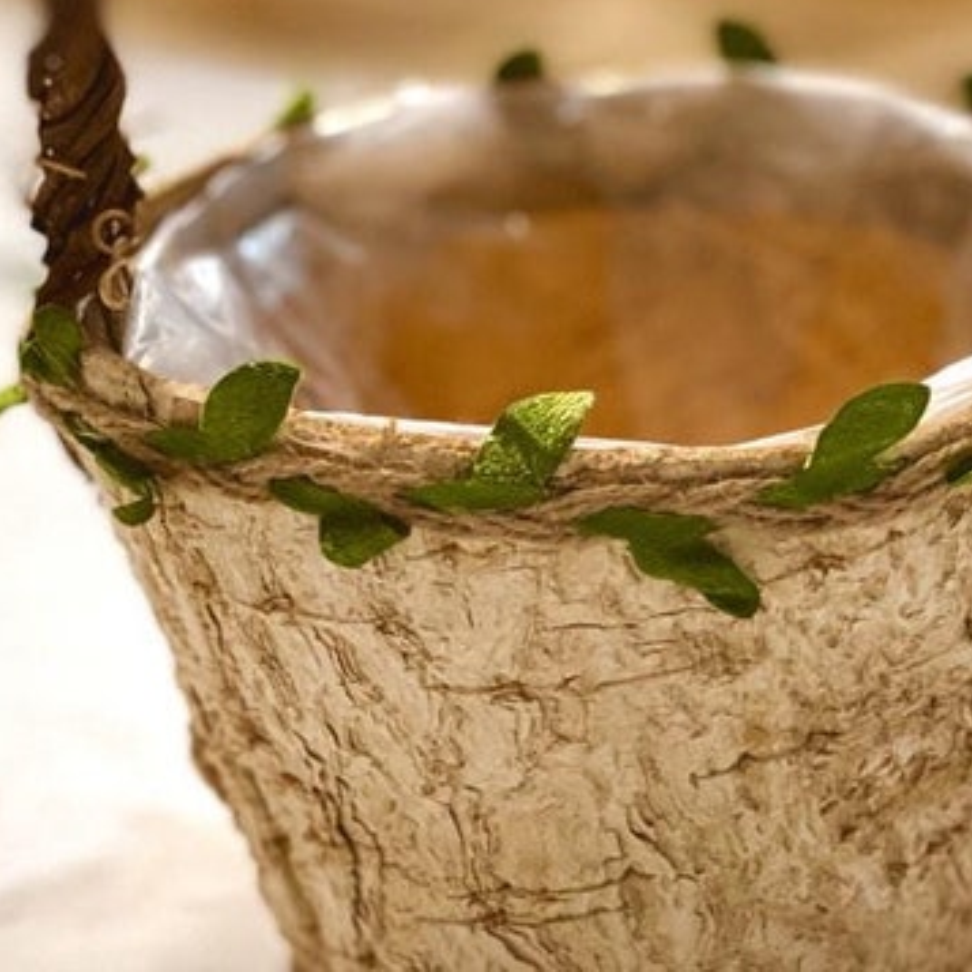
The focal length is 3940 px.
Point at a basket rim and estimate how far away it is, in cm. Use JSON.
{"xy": [635, 91], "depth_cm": 55.4}
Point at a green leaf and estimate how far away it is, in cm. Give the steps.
Pixel: (679, 554)
Edge pixels: (592, 513), (760, 600)
Size in the image = √((760 - 592)² + (600 - 513)²) = 189 px
Actual size ≈ 2.1 cm
Distance = focal length × actual size / size in the image = 3940 × 2.1 / 189 = 43.8 cm
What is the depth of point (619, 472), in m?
0.431
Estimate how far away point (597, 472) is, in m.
0.432
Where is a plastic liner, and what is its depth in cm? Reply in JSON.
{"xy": [633, 251], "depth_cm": 56.4}
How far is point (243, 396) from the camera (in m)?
0.440
